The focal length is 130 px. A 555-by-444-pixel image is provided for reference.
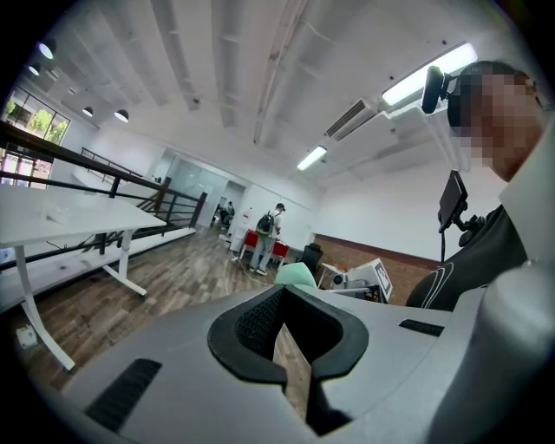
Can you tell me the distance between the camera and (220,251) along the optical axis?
11.285 ft

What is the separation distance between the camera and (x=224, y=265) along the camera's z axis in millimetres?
2670

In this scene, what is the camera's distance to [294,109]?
252.6 centimetres

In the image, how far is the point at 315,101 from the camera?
2105mm

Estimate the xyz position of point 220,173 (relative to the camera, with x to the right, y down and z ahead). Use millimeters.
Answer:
(-2804, -2207, 5577)

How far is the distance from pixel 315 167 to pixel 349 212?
1830mm

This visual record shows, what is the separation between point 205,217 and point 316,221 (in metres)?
5.005

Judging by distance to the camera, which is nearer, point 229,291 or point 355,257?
point 229,291

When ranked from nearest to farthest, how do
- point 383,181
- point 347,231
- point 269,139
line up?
point 383,181 → point 347,231 → point 269,139

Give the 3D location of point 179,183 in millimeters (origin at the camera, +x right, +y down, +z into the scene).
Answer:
(-4812, -1764, 5206)

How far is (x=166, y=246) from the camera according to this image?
210.6 cm

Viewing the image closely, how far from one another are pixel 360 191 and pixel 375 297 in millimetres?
3888

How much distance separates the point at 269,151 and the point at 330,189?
8.907 feet

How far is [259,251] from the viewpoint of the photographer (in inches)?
114.40

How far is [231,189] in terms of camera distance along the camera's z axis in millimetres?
6310

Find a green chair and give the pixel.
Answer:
(295, 276)

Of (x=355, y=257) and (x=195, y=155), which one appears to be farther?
(x=195, y=155)

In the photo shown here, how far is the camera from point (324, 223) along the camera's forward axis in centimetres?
442.6
